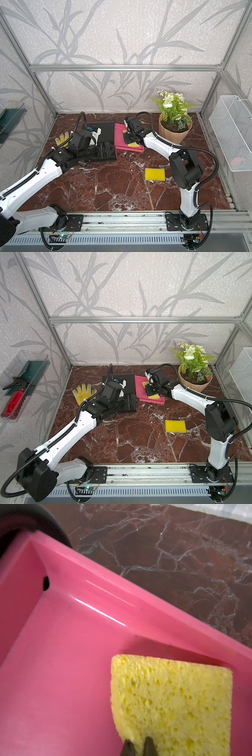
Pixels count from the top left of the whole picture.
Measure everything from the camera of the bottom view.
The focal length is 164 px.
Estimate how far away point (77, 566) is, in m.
0.091
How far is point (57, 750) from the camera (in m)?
0.110
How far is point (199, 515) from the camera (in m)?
0.274
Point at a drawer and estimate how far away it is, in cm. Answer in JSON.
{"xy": [60, 655], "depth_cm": 11.8}
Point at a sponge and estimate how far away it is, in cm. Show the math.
Pixel: (174, 705)
Endpoints: (114, 723), (230, 727)
Size in the image = √((230 − 114)² + (727 − 723)²) = 116 px
Real size ≈ 7.4 cm
Distance from the camera = focal length × real size / size in the image = 164 × 7.4 / 116 = 10.5 cm
